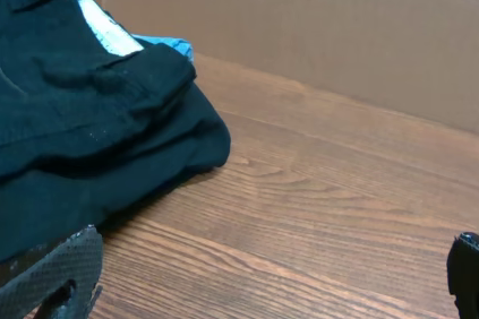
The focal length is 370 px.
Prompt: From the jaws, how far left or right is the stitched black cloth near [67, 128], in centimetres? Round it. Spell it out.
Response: Left fourteen centimetres.

